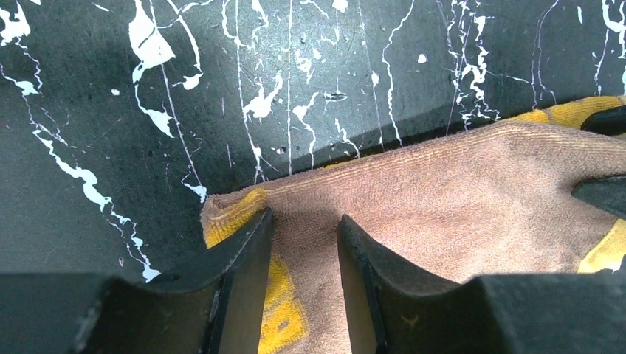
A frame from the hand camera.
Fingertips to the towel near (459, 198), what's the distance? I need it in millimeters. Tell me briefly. Around 82 millimeters to the towel.
